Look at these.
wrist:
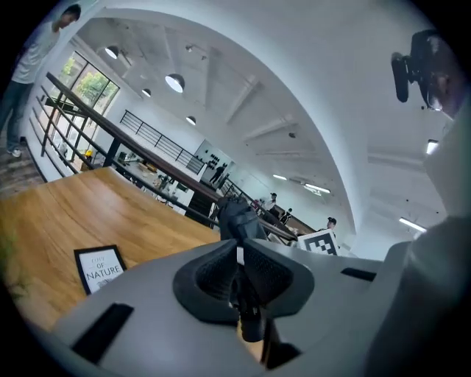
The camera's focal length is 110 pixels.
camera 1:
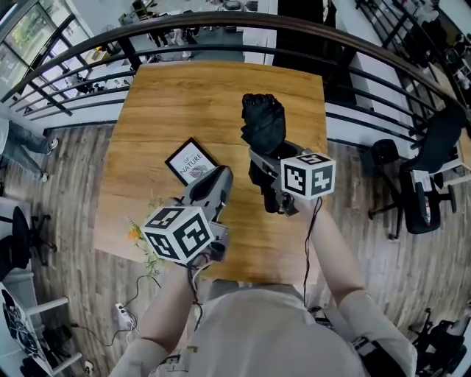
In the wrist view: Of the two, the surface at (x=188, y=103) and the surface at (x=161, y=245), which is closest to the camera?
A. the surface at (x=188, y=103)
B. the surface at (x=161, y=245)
B

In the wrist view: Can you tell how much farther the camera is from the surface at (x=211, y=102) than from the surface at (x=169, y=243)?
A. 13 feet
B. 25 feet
A

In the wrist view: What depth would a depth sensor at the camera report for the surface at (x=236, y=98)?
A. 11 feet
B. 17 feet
A

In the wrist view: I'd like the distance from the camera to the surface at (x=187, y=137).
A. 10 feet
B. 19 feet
B

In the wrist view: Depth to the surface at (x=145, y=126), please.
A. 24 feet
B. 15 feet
B

